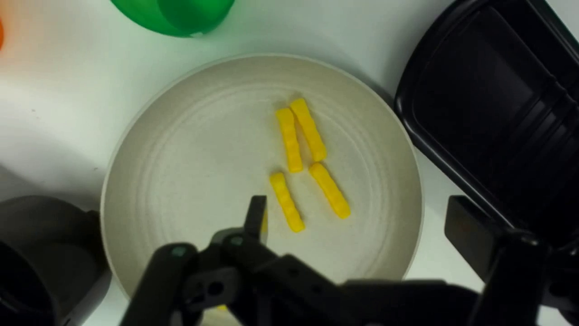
Prompt: From the camera, how far is the surface at 352,164 (centimeters)? Round it.
Response: 28

Prompt: What's the range from the camera to the surface at 166,201 (centimeters)? Round it.
Response: 27

Prompt: Range to the surface at 375,206 (centimeters)? Round it.
Response: 29

Prompt: Give me the depth of the surface at 473,151. Give it in centimeters. Round it.
Response: 30

